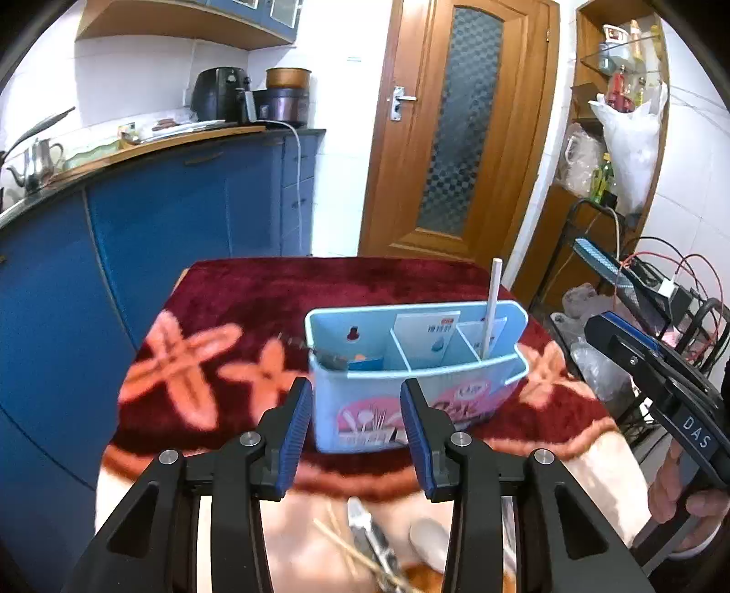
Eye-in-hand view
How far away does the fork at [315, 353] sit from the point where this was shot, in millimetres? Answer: 163 millimetres.
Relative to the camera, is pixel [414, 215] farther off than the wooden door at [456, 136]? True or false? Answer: True.
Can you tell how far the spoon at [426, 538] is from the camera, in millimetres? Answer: 152 millimetres.
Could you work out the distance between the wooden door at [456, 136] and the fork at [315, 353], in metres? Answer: 1.359 metres.
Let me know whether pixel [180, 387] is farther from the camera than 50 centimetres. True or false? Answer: False.
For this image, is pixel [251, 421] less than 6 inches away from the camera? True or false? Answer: False.
